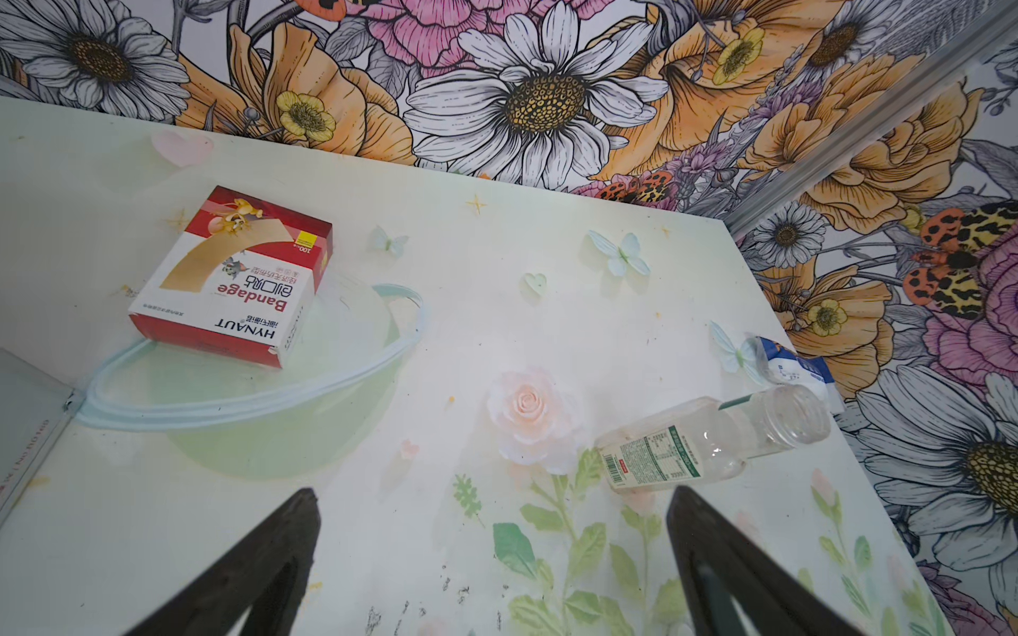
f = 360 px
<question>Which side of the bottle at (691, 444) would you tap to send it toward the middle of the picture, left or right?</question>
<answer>right</answer>
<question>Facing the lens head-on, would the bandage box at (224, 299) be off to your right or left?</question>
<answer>right</answer>
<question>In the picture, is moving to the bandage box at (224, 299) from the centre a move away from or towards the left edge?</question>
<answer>towards</answer>
